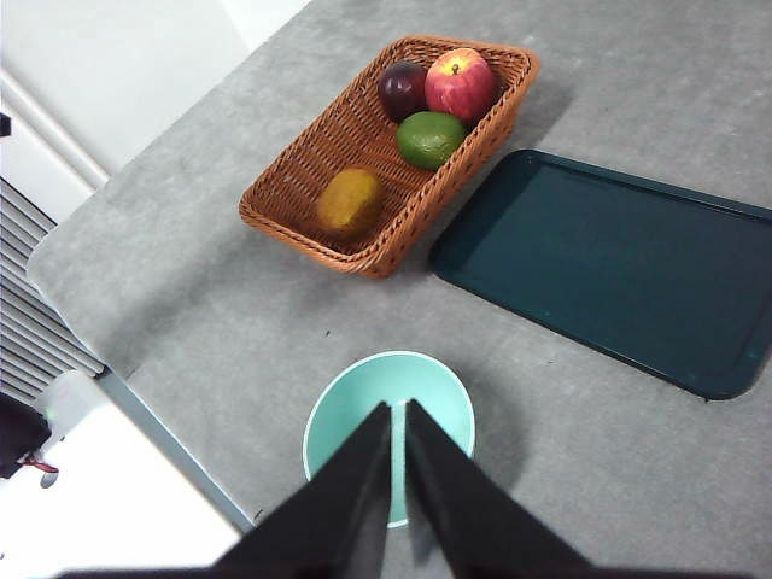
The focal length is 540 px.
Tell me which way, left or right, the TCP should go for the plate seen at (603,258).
Pretty sure it's right.

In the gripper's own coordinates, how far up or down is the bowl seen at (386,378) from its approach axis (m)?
The up/down move of the end effector in its own frame that lines it up with the bowl seen at (386,378) is 0.137 m down.

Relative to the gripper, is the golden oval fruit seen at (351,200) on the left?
yes

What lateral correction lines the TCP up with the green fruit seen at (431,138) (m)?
I'd say 0.033 m right.

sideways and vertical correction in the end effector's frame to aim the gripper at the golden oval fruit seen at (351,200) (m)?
The in-plane displacement from the gripper axis to the golden oval fruit seen at (351,200) amounts to 0.041 m left and 0.035 m down.

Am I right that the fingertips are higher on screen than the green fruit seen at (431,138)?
No.

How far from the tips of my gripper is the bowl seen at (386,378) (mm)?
I estimate 284 mm.

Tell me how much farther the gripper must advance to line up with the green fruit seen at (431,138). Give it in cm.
The green fruit seen at (431,138) is 42.1 cm ahead.

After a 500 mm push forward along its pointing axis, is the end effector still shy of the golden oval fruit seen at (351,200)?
no

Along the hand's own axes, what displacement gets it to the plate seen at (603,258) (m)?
Measured from the fingertips in the gripper's own frame, the plate seen at (603,258) lies 0.168 m right, 0.065 m down and 0.315 m forward.

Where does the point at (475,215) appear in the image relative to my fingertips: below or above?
In the image, the point at (475,215) is above the fingertips.

